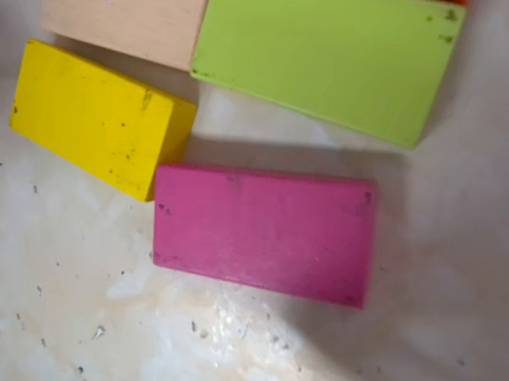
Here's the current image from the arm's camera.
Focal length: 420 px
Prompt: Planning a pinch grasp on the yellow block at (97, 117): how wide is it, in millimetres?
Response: 30

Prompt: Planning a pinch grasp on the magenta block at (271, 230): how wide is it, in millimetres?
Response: 29

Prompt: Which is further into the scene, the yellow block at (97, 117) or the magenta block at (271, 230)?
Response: yellow block

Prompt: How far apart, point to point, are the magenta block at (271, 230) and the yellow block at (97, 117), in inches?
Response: 2.5

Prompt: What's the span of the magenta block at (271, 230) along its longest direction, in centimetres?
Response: 6.0

